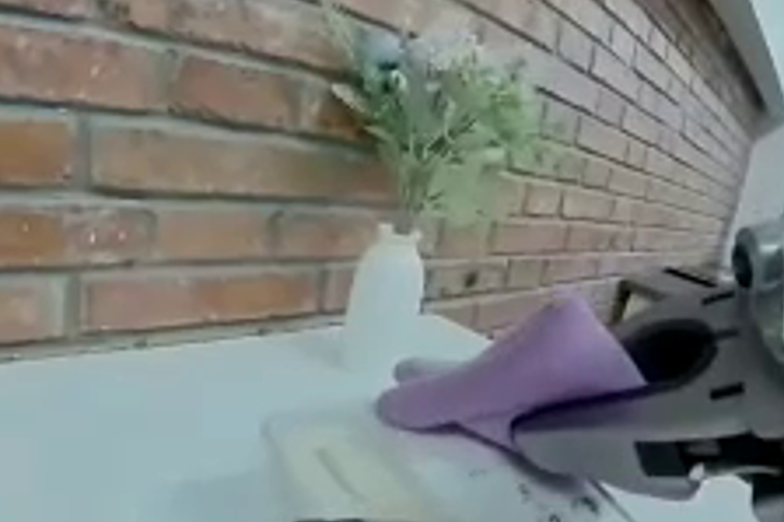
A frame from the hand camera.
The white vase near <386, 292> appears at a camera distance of 17.3 in.
